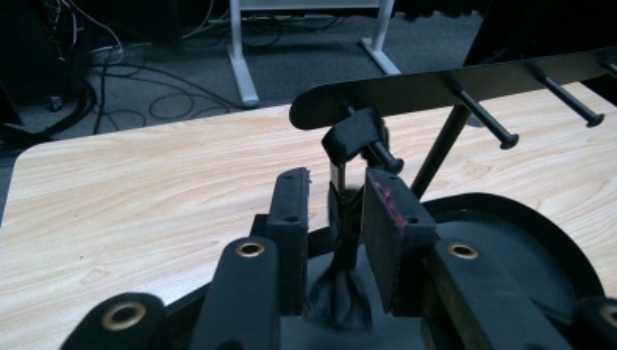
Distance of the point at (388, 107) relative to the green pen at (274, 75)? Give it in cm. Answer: I can't tell, because I don't see any green pen.
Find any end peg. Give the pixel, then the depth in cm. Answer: (383, 157), 11.4 centimetres
